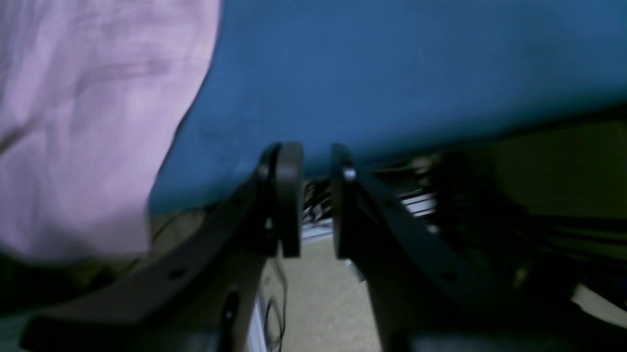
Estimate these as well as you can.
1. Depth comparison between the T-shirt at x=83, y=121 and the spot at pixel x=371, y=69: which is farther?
The T-shirt at x=83, y=121.
